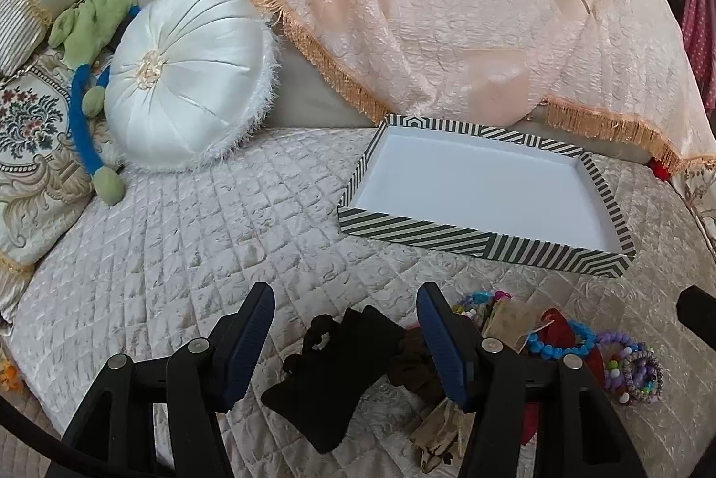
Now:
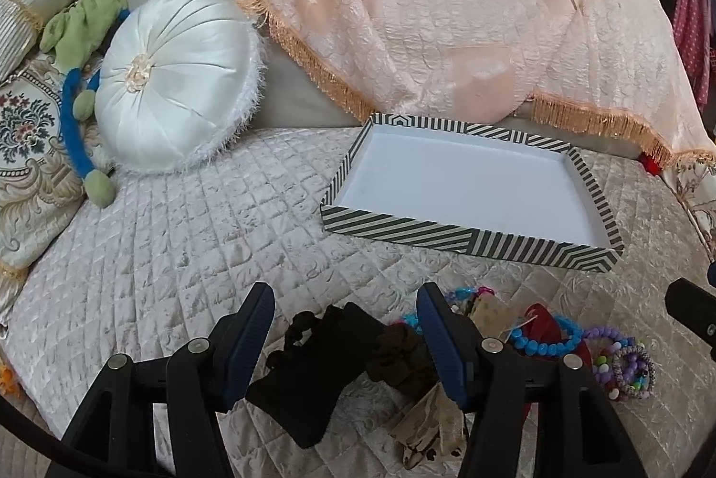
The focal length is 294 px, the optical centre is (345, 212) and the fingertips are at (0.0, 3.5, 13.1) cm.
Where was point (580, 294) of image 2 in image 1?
[593, 299]
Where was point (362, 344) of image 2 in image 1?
[382, 349]
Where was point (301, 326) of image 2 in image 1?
[320, 329]
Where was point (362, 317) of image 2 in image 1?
[381, 321]
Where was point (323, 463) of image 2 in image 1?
[340, 468]
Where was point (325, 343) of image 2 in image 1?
[343, 347]
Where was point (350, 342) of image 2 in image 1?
[370, 346]
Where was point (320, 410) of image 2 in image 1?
[338, 415]
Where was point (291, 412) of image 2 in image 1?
[308, 417]
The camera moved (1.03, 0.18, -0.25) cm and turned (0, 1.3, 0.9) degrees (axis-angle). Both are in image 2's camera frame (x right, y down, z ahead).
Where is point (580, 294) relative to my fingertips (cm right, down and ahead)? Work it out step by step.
In image 1: (593, 299)
Lens distortion: too large to triangulate
Estimated depth ≈ 21.3 cm
Right of the camera ≈ 23.2 cm
Down from the camera ≈ 8.1 cm
Offset = (right, down, depth) - fingertips = (23.2, 8.1, 21.3) - (0.0, 3.5, 13.1) = (23.2, 4.6, 8.2) cm
Between the fingers? no
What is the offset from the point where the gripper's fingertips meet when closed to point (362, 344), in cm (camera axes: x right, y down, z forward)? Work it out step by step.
In image 1: (382, 349)
Lens distortion: too large to triangulate
Estimated depth ≈ 18.4 cm
Right of the camera ≈ 1.1 cm
Down from the camera ≈ 8.9 cm
Offset = (right, down, depth) - fingertips = (1.1, 8.9, 18.4) - (0.0, 3.5, 13.1) = (1.1, 5.4, 5.3) cm
Between the fingers? no
